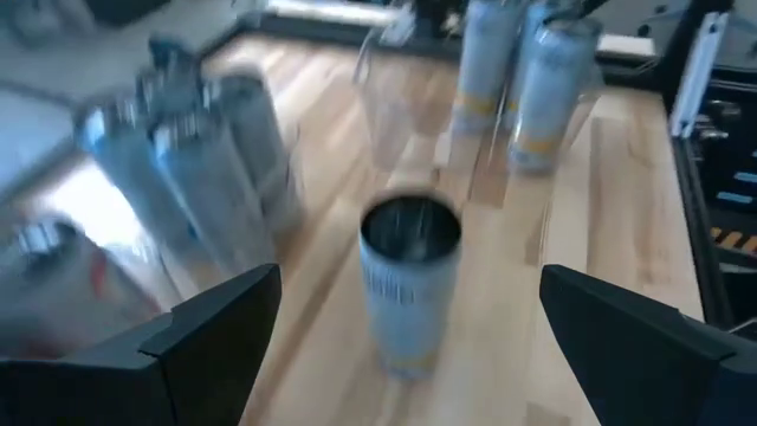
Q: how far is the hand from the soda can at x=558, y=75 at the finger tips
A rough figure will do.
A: 0.32 metres
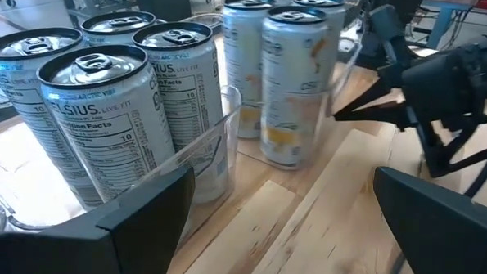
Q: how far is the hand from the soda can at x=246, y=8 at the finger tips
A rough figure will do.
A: 0.18 metres
